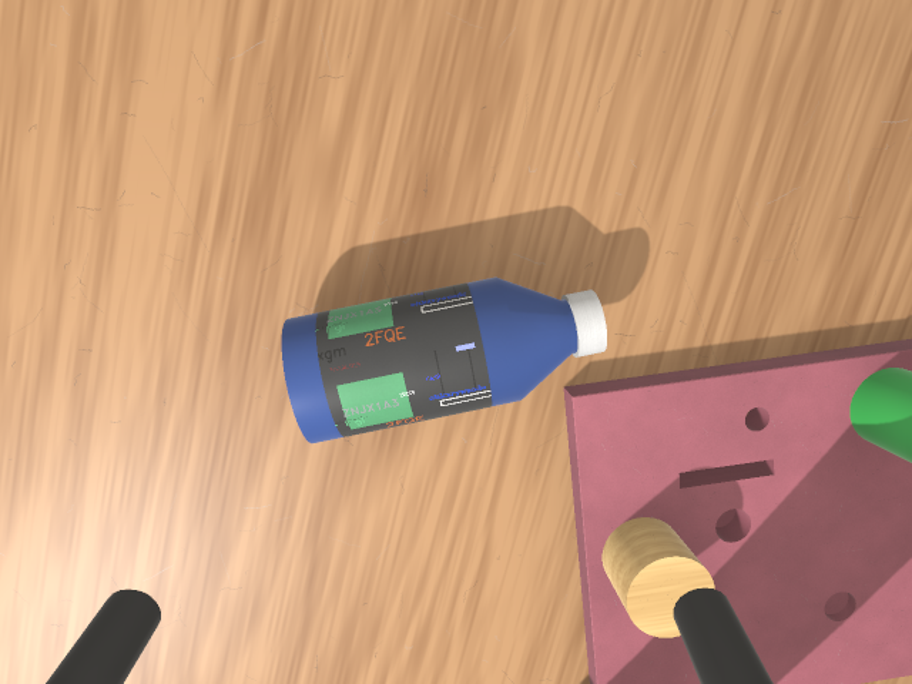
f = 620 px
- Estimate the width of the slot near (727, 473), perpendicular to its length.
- 0.009 meters
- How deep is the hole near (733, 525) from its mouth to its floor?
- 0.016 meters
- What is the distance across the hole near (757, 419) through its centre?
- 0.013 meters
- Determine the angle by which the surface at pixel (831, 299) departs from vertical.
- 90°
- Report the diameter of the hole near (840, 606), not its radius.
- 0.018 meters
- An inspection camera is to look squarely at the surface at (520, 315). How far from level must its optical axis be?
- 47°
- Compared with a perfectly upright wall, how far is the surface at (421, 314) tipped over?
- 39°
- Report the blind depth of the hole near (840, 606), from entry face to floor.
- 0.006 meters
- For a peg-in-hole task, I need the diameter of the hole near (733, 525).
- 0.020 meters
